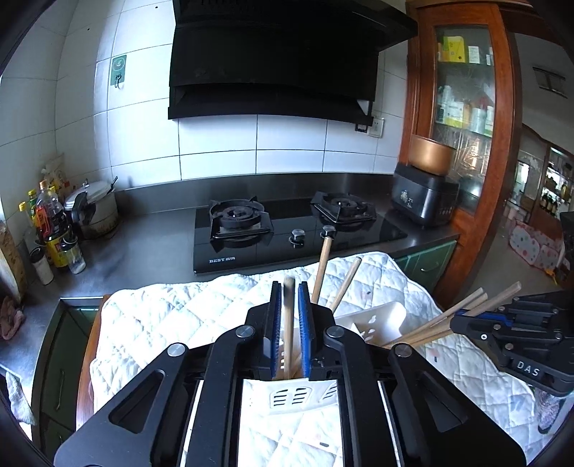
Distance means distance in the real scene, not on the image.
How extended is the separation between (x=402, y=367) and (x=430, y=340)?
210 mm

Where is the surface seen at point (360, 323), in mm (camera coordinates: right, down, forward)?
(87, 112, 249)

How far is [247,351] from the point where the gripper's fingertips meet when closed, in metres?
0.063

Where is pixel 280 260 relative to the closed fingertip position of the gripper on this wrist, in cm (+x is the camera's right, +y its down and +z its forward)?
(-2.5, 4.2, 47.3)

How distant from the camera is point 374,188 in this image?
1167 millimetres

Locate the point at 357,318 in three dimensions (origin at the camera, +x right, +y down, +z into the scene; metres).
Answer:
(0.082, 0.104, 0.244)

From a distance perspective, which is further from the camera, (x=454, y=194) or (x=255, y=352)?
(x=454, y=194)

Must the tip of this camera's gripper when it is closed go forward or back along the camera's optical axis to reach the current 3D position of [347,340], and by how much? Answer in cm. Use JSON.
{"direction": "back", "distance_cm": 5.9}

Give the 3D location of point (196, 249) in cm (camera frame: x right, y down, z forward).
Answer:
(-27.2, 5.1, 60.9)

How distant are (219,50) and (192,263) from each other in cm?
73.6

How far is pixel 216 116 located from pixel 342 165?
65.3cm

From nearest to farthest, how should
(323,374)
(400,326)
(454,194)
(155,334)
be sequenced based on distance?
(323,374) → (400,326) → (155,334) → (454,194)

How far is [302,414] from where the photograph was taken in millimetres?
232

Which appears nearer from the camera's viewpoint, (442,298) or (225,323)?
(225,323)

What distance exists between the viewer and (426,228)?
0.841 meters

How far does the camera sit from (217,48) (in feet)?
1.829

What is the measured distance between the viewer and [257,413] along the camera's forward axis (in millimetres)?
231

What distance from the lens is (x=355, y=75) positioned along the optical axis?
77.0 centimetres

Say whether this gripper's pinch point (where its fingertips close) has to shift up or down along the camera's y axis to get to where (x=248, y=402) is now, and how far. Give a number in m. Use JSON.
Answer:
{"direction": "down", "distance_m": 0.208}

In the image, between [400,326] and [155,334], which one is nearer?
[400,326]

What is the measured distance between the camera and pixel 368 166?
3.693 ft

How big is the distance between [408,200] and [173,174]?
101.5cm

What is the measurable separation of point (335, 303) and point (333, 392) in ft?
0.410

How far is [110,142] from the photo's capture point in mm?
634

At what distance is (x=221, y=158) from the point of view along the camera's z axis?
0.861 metres

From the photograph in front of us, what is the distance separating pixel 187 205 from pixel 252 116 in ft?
1.520

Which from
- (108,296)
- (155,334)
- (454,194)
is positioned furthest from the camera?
(454,194)
